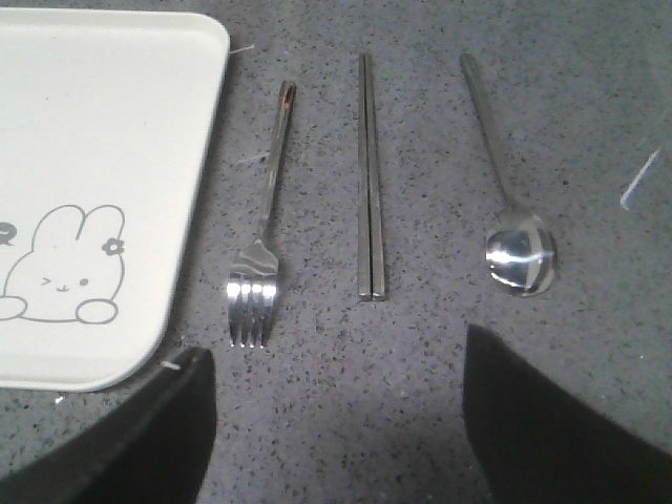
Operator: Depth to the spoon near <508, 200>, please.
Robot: 29.4 centimeters
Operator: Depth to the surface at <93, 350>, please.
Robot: 24.9 centimeters
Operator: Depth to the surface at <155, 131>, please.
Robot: 32.4 centimeters
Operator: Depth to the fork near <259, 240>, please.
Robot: 28.1 centimeters
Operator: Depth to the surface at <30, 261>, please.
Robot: 27.5 centimeters
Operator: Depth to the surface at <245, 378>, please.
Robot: 24.3 centimeters
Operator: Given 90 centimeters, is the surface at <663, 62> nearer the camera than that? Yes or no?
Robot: Yes
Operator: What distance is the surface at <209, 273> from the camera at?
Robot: 27.3 centimeters
